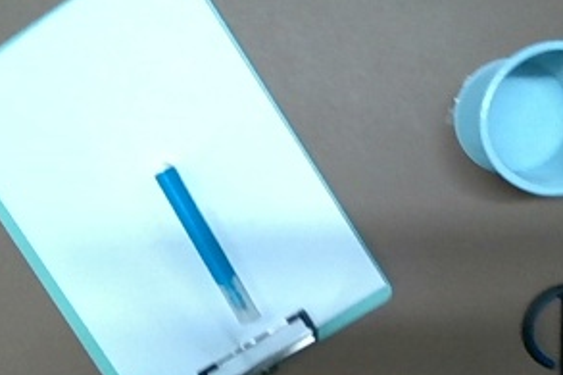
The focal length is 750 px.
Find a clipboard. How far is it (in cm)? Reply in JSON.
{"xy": [102, 118], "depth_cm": 54.7}
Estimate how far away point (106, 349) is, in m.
0.567
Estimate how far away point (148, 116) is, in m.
0.545
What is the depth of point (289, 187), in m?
0.543
